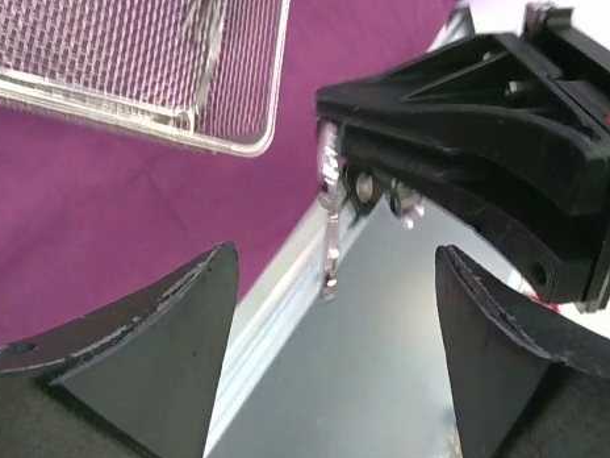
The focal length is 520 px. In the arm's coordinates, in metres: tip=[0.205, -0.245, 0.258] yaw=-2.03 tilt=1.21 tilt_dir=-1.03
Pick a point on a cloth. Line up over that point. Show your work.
Cloth: at (65, 217)
Spot straight below the gripper: (2, 225)
Error right in the picture ~ 0.034 m
Error up in the picture ~ 0.005 m
Picture right, in the arm's axes = (cos(yaw), sin(yaw)) = (cos(-2.03), sin(-2.03)) = (-0.443, -0.896)
Picture up, in the arm's axes = (-sin(yaw), cos(yaw)) = (0.896, -0.443)
Move = error right * picture right + error up * picture up = 0.034 * (-0.443, -0.896) + 0.005 * (0.896, -0.443) = (-0.011, -0.033) m
Goal = tip + move = (0.205, -0.245) + (-0.011, -0.033) = (0.194, -0.278) m
Distance to move = sqrt((-0.011)**2 + (-0.033)**2) = 0.035 m
Lined up to begin with (within 0.02 m)? 0.035 >= 0.02, so no
